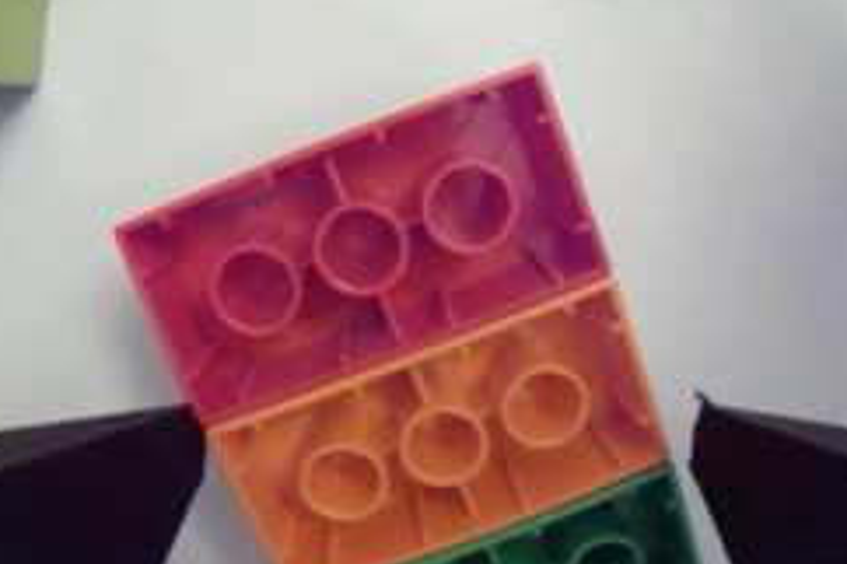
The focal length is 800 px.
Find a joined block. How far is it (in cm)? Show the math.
Position in the image: (404, 229)
Edge pixels: (156, 329), (573, 166)
Size in pixels = √((573 - 156)² + (329 - 166)²) = 448 px
Physical size ≈ 6.3 cm
Distance = focal length × physical size / size in pixels = 800 × 6.3 / 448 = 11.2 cm
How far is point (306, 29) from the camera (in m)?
0.142
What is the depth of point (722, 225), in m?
0.154
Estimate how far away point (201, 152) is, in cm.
14.4
